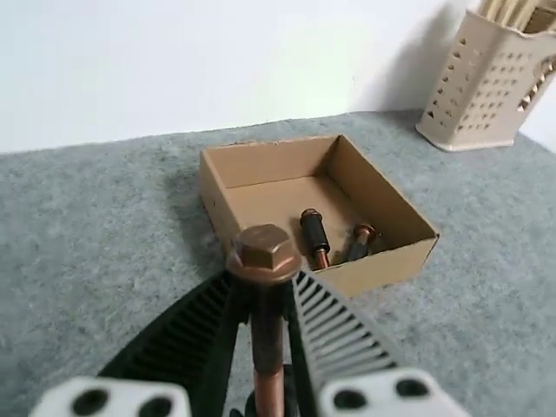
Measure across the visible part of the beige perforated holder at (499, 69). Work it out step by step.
True size ≈ 15.3 cm
Edges: (463, 150), (516, 30)
Size in pixels = √((516 − 463)² + (150 − 30)²) = 131 px
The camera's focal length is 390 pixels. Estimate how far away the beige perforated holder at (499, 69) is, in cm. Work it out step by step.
Distance = focal length × true size ÷ size in pixels = 390 × 15.3 ÷ 131 = 45.5 cm
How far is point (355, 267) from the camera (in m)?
0.29
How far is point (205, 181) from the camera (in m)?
0.36
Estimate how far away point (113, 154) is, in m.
0.41
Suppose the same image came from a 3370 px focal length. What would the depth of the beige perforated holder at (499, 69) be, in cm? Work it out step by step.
Distance = focal length × true size ÷ size in pixels = 3370 × 15.3 ÷ 131 = 393.6 cm
